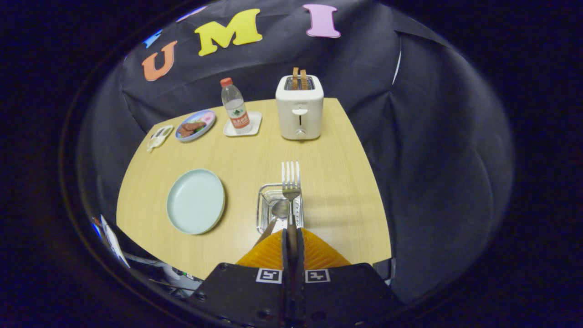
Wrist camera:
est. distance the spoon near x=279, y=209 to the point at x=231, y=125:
16.3 in
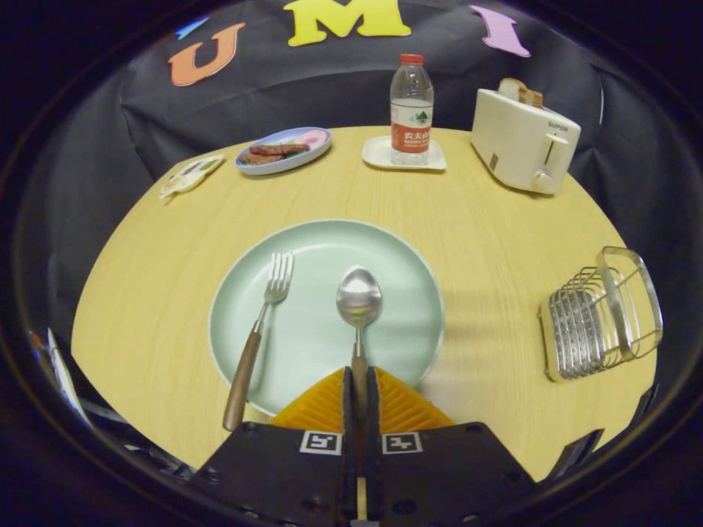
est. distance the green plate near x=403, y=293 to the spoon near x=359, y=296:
1.6 in
